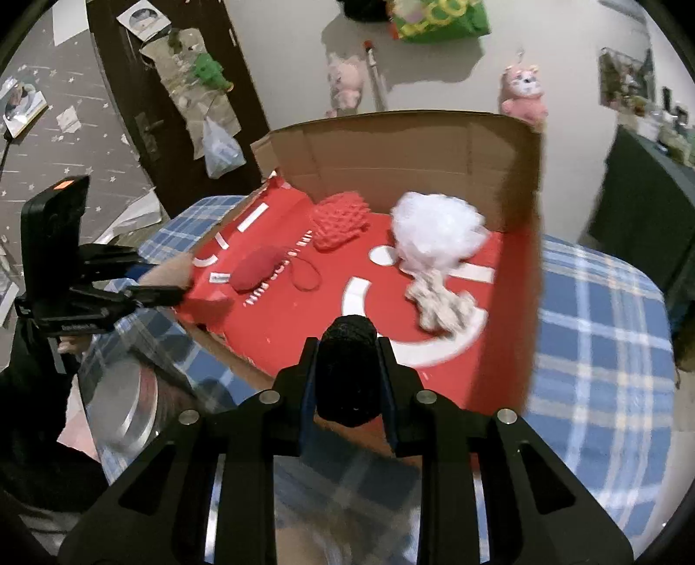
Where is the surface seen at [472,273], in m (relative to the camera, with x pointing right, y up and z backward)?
(0.128, 0.004, -0.249)

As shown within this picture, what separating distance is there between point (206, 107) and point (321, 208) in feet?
4.14

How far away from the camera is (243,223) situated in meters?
0.36

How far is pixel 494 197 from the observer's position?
25.1 centimetres

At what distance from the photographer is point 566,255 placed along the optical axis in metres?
0.23

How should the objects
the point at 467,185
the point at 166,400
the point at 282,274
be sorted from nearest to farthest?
1. the point at 166,400
2. the point at 467,185
3. the point at 282,274

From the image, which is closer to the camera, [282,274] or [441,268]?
[441,268]

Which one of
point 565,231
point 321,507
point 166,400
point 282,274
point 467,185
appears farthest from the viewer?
point 565,231

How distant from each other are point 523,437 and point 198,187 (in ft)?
4.92

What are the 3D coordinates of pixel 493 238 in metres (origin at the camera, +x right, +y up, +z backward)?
(0.169, 0.045, -0.272)

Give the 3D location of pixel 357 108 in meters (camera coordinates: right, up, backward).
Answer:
(0.059, 0.805, -1.096)

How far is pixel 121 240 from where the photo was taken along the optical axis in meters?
0.85

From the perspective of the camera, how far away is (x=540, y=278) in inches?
5.32

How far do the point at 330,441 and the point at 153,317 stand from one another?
33.4 centimetres

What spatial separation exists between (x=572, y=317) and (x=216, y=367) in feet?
1.16

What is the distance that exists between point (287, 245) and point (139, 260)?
20.1 centimetres

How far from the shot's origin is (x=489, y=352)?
0.18 metres

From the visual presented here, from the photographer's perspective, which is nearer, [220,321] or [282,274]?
[220,321]

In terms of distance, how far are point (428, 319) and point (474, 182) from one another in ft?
0.53

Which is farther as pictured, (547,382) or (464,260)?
(464,260)

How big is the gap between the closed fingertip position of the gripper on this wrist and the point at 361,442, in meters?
0.06

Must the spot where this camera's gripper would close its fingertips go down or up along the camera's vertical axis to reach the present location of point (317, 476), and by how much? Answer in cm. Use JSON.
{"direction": "down", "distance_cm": 10.7}

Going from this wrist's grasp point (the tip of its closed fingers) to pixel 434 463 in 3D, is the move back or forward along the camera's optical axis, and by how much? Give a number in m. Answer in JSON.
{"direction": "back", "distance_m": 0.080}

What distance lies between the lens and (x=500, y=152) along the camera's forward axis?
0.700 ft

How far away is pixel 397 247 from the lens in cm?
25.6

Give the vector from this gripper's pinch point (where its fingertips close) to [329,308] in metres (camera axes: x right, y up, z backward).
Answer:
(-0.017, 0.006, -0.132)

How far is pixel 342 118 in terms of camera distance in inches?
10.98
